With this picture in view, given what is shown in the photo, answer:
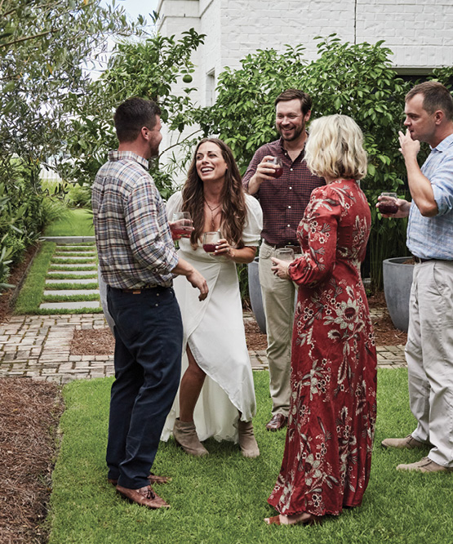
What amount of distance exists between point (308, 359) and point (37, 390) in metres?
3.18

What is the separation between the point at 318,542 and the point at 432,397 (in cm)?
132

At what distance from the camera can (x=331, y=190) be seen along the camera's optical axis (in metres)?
3.44

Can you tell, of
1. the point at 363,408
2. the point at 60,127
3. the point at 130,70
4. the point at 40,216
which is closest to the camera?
the point at 363,408

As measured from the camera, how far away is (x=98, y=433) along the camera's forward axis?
4977 mm

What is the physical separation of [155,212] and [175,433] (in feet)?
5.90

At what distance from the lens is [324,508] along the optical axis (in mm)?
3516

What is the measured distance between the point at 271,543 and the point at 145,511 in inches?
29.0

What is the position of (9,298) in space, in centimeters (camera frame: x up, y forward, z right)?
(-39, 1013, -316)

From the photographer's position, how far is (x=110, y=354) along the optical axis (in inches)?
288

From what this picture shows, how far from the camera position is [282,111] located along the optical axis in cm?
507

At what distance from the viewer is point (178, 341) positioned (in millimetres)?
3799

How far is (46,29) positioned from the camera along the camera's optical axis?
398cm

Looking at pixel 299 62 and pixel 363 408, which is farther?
pixel 299 62

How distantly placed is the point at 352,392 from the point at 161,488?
4.43ft

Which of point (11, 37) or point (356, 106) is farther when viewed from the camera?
point (356, 106)

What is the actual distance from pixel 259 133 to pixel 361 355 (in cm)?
485

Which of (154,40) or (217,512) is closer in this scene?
(217,512)

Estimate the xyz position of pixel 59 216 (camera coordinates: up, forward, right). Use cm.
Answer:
(154, 1919, -462)

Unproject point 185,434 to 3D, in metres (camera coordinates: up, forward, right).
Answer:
(-1.07, 4.61, -0.27)

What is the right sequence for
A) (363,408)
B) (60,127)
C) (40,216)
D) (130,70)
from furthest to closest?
(40,216), (130,70), (60,127), (363,408)

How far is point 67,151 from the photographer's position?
4.51m

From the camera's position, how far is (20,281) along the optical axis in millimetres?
11414
